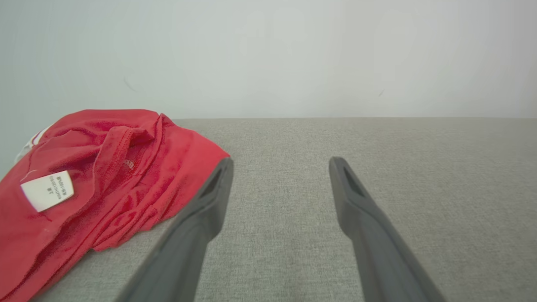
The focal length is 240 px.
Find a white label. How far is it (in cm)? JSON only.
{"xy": [48, 189], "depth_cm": 18.3}
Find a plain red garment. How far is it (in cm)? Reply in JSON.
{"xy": [87, 182], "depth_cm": 20.1}
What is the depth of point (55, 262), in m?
0.162
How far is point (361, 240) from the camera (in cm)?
7.4
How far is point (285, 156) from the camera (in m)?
0.296
